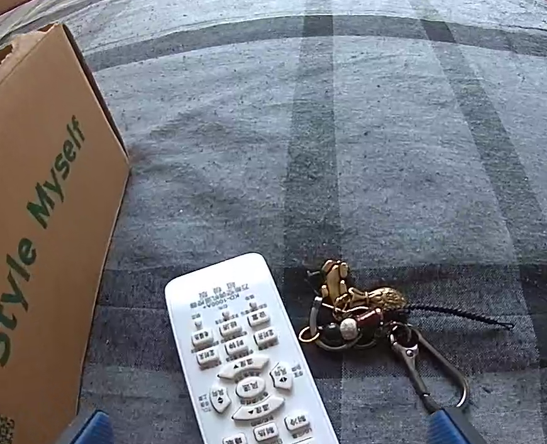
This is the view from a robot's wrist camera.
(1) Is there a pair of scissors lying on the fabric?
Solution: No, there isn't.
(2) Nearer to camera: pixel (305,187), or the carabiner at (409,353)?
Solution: carabiner at (409,353)
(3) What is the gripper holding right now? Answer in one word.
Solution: Nothing
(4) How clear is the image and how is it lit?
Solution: The scene is evenly lit and bright enough to see, though the image is a little soft and grainy.
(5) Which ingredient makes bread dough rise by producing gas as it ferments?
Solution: Yeast
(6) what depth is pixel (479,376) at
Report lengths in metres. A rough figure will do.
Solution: 0.13
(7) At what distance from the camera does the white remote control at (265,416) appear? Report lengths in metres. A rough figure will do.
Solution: 0.13
